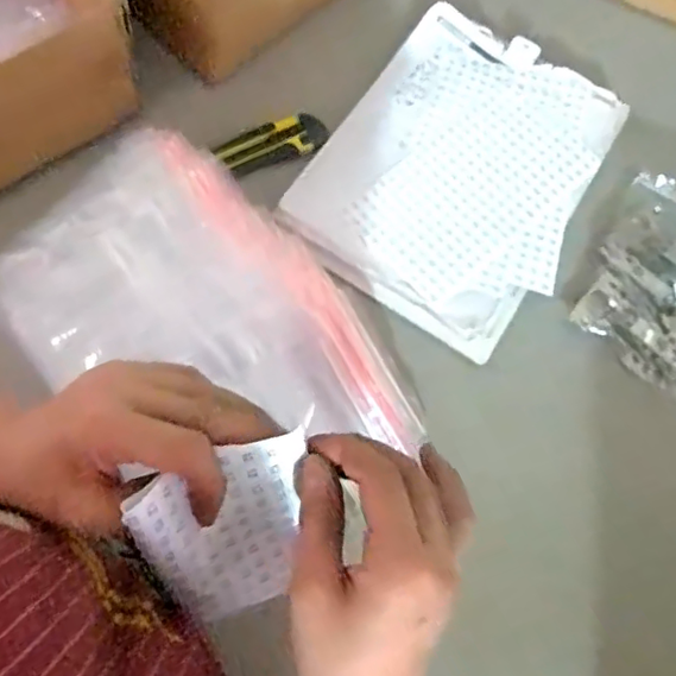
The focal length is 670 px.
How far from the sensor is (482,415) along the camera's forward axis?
0.582 m

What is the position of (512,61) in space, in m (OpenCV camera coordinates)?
(0.173, -0.282, 0.702)

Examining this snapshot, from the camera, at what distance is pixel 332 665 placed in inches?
11.22

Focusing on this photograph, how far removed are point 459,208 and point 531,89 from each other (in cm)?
16.0

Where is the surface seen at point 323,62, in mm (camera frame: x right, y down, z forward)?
(-18, -292, 704)

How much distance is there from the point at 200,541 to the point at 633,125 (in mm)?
631

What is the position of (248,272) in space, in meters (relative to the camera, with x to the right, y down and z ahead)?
(-0.076, -0.055, 0.548)

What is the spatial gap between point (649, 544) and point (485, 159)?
0.361 m

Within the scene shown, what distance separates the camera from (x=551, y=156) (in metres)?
0.671

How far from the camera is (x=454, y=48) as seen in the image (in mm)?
694

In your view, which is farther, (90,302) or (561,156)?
(561,156)

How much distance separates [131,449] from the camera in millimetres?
311

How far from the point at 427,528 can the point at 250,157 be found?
0.414 meters

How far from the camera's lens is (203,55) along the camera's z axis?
606 mm

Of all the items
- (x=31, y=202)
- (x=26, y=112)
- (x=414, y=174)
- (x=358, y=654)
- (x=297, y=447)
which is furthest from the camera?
(x=414, y=174)

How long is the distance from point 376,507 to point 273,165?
397mm

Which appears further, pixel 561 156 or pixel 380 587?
pixel 561 156

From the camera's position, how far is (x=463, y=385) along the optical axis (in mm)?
592

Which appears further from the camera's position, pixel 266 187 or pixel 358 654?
pixel 266 187

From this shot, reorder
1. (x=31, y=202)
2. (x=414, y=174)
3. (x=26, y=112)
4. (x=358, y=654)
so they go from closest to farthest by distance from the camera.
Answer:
(x=358, y=654), (x=26, y=112), (x=31, y=202), (x=414, y=174)

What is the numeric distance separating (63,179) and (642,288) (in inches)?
20.88

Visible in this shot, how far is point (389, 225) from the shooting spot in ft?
2.027

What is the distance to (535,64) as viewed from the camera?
0.704 metres
